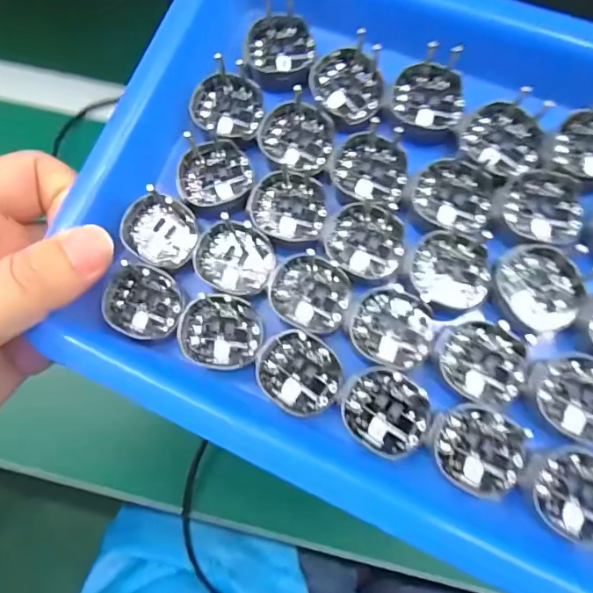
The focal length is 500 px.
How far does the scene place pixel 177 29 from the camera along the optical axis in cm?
18.1

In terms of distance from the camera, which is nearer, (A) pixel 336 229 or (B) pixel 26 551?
(A) pixel 336 229

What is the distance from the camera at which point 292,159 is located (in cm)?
18.4

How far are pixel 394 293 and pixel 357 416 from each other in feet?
0.141

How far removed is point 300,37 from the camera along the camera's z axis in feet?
0.630

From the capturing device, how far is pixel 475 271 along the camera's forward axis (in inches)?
6.76

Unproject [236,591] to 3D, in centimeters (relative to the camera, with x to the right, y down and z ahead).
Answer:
(-4.6, 22.7, 38.7)

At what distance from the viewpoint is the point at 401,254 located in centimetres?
17.4

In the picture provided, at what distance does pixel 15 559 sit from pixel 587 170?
113.5 centimetres

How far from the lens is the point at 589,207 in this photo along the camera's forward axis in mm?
173

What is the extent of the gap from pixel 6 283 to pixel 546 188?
0.180 m

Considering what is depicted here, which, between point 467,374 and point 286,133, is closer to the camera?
point 467,374

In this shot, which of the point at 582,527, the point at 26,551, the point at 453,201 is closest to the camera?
the point at 582,527

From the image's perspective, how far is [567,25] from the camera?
0.171m

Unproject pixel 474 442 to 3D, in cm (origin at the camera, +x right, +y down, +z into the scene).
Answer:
(5.6, 4.6, 15.9)

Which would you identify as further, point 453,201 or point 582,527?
point 453,201

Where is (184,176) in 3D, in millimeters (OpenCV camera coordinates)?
(-42, -46, 185)

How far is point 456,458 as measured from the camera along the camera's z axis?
158 millimetres

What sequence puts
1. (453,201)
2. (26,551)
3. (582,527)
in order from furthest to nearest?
1. (26,551)
2. (453,201)
3. (582,527)

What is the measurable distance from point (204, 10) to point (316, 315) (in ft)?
0.403

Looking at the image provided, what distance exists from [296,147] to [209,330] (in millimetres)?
76

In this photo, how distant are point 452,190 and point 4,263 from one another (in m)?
0.151

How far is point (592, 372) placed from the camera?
162mm
